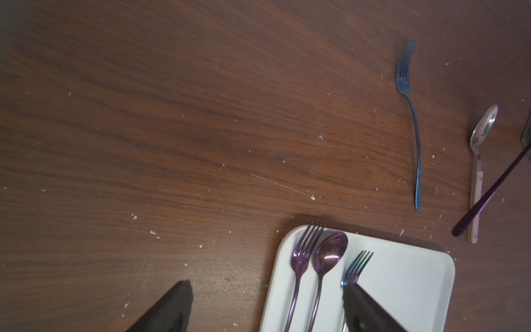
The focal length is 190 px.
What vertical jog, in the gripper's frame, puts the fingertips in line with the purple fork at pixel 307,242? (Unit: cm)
Down: 7.6 centimetres

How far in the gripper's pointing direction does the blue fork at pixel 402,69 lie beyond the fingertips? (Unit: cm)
26.6 centimetres

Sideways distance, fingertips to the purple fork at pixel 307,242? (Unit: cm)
Right: 4.8 centimetres

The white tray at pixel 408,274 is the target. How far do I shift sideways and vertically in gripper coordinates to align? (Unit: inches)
Right: 8.9 inches, down: 6.9 inches

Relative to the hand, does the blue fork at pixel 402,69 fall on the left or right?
Right

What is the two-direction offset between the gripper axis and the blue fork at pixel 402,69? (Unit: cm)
Right: 21.4 centimetres, up: 9.5 centimetres

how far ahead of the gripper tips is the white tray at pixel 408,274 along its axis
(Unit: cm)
13.3 centimetres

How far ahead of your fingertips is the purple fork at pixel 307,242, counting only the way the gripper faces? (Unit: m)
0.099 metres

